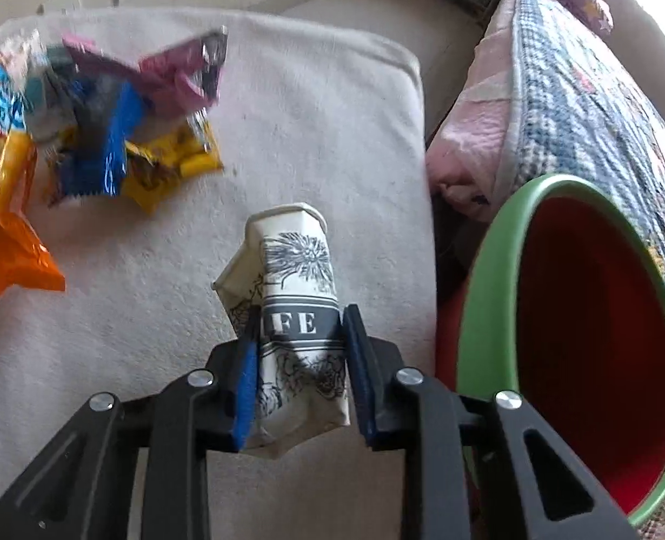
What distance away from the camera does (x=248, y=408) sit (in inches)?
3.22

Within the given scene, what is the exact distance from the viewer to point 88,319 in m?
0.145

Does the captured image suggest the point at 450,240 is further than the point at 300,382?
Yes

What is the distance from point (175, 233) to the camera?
0.573ft

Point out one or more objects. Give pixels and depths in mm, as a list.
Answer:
- green-rimmed bin (497, 271): 140 mm
- crumpled paper cup (297, 325): 104 mm

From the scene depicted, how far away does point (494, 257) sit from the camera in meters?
0.145

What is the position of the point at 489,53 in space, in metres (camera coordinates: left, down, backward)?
(-0.283, -0.360, -0.439)

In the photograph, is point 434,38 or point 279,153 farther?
point 434,38

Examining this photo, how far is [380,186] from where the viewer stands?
22.4 cm

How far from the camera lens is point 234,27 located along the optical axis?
0.801ft

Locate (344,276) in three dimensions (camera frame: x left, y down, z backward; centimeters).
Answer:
(-0.7, 0.4, -19.5)

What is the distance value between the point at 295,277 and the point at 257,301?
2.4cm

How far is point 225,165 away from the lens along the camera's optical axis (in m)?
0.197

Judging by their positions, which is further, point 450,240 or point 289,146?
point 450,240

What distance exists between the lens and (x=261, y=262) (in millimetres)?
116

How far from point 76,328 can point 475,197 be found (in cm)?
28.8

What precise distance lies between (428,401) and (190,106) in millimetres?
203

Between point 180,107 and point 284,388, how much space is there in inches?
7.41
